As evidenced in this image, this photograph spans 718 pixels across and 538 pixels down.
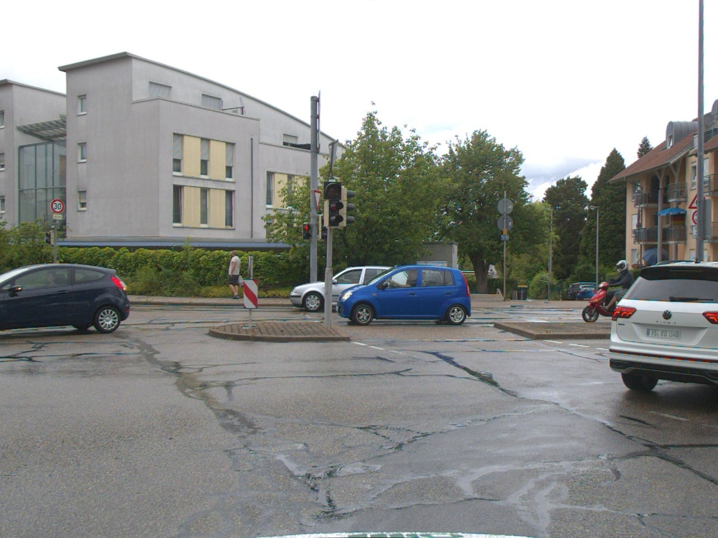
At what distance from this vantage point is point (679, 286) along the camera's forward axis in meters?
8.23

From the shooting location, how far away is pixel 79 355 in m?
12.6

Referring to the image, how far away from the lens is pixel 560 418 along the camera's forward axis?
7.72 meters

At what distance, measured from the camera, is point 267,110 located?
5040 cm

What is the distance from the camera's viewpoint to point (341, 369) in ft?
35.7

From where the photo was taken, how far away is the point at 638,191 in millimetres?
59265

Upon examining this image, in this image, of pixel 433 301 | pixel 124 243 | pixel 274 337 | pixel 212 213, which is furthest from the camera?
pixel 212 213

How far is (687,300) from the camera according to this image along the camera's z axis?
8.04 m

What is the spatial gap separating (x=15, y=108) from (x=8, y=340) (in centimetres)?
3968

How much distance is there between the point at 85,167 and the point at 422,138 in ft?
80.4

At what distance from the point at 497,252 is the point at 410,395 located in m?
44.6

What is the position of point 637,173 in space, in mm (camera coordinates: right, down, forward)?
(22857, -7443, 59021)

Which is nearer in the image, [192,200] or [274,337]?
[274,337]

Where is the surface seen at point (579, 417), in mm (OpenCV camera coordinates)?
(2372, 1524, 7789)

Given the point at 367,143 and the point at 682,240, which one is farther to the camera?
the point at 682,240

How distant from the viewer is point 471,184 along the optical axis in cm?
4892

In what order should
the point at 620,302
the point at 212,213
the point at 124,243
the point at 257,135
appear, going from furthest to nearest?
the point at 257,135, the point at 212,213, the point at 124,243, the point at 620,302

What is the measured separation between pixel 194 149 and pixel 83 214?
27.4 feet

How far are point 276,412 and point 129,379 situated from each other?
10.7 ft

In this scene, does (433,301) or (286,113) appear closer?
(433,301)

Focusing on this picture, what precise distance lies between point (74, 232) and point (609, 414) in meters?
42.3

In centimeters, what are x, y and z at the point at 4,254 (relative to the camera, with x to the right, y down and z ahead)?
(-1814, -71, 3733)

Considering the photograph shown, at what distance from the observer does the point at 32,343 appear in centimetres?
1448
